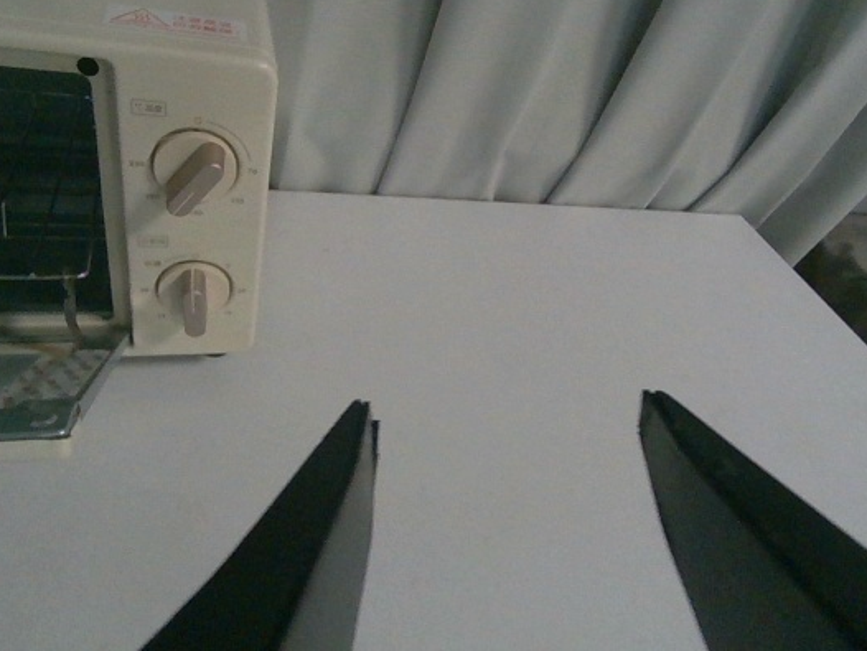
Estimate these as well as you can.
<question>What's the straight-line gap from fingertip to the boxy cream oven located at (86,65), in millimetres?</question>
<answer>~229 mm.</answer>
